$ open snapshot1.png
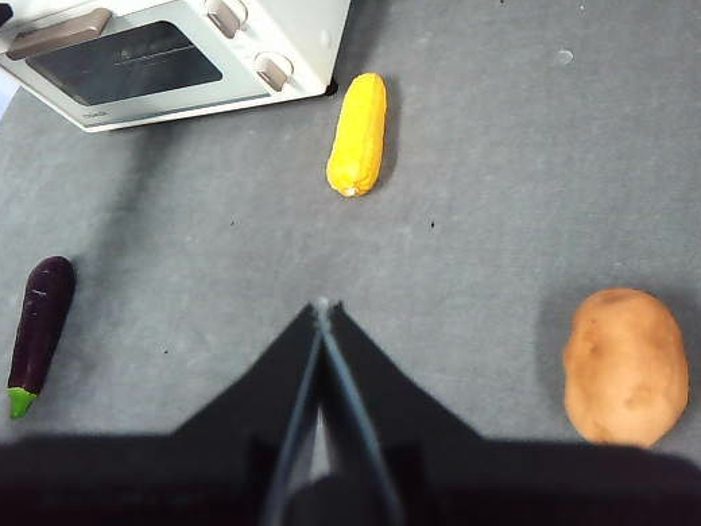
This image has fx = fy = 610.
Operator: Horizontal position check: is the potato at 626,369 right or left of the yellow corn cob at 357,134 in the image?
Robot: right
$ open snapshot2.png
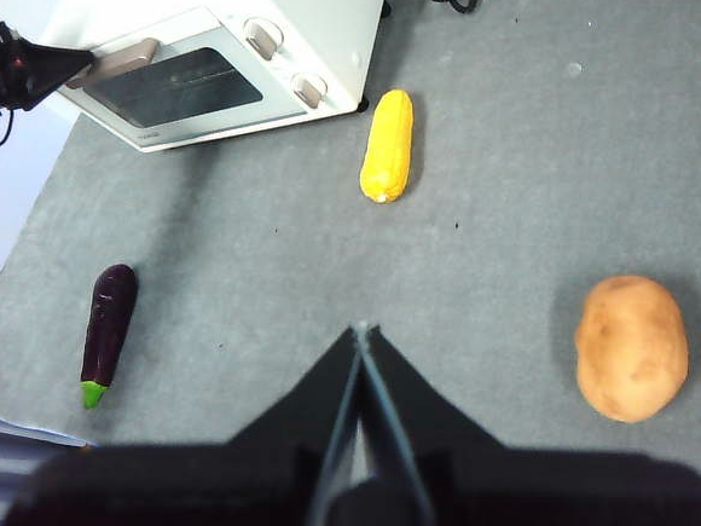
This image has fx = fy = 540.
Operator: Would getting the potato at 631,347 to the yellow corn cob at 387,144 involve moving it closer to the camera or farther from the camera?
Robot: farther
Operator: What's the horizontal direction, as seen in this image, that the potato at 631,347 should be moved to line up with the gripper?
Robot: left
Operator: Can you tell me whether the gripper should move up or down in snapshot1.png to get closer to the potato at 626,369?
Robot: down
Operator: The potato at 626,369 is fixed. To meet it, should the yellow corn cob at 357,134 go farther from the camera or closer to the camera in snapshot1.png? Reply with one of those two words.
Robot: closer
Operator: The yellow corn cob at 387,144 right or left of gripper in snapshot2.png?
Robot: right
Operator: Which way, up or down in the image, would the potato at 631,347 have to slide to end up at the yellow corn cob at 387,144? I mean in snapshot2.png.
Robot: up
